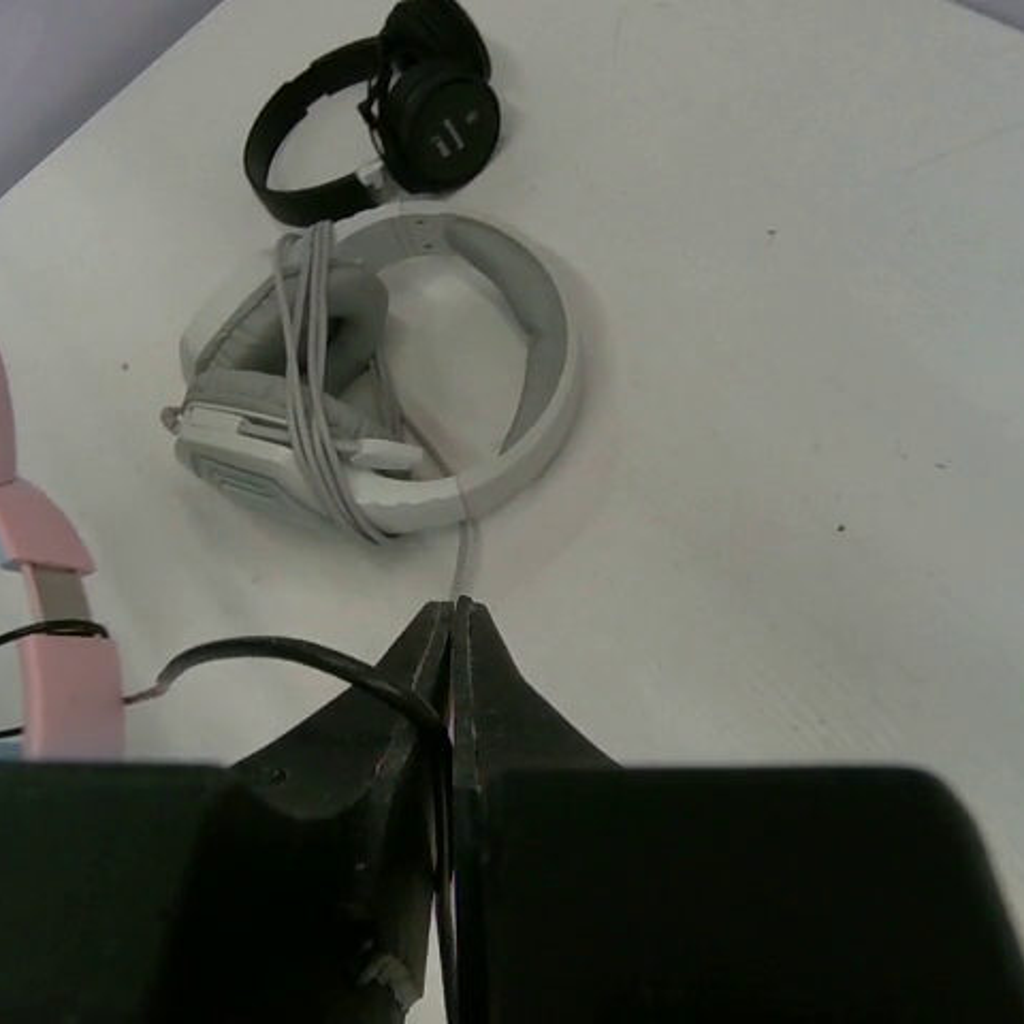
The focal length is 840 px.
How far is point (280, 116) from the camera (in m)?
0.570
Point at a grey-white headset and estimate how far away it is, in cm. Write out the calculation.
Pixel: (265, 432)
Endpoints: (176, 433), (573, 323)
Size in pixels = sqrt((573 - 176)**2 + (433 - 323)**2) = 412 px
Real size ~ 19.3 cm
Depth = focal length * real size / size in pixels = 840 * 19.3 / 412 = 39.3 cm
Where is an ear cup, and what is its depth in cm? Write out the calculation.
Pixel: (440, 112)
Endpoints: (380, 125), (500, 125)
Size in pixels = 500 - 380 = 120 px
Real size ~ 7.2 cm
Depth = focal length * real size / size in pixels = 840 * 7.2 / 120 = 50.4 cm
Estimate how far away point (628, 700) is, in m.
0.373
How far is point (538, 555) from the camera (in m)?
0.411
